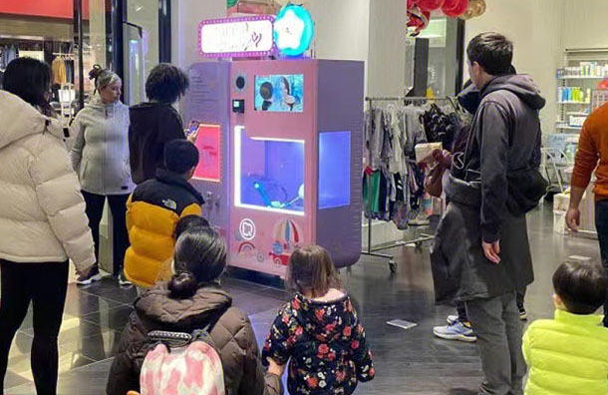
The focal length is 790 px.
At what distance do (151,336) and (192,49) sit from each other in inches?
170

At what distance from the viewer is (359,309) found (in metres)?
5.48

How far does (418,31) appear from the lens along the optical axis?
8.65 m

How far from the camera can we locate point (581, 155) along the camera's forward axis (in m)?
4.39

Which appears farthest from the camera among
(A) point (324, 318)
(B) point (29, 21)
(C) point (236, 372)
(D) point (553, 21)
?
(B) point (29, 21)

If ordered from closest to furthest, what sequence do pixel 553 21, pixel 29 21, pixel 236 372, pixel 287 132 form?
pixel 236 372 → pixel 287 132 → pixel 553 21 → pixel 29 21

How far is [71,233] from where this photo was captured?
3065 millimetres

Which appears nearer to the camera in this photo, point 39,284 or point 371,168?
point 39,284

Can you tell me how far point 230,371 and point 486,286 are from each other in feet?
4.90

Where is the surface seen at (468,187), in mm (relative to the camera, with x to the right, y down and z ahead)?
(714, -45, 3480)

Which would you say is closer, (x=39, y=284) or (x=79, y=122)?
(x=39, y=284)

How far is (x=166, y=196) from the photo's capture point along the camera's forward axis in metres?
3.67

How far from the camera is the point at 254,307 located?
5.44 metres

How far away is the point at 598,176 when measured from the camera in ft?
14.4

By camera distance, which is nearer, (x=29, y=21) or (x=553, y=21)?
(x=553, y=21)

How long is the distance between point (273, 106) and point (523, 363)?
2.69 metres

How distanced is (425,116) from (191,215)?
3740 mm

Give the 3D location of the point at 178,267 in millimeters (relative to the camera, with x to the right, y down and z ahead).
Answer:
(-395, 222, 2466)

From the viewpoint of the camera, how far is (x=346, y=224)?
581 centimetres

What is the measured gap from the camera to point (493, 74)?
11.7 ft

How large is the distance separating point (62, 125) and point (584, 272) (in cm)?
205

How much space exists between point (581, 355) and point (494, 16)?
8.54 meters

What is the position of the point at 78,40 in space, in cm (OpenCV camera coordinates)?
(-179, -125, 617)
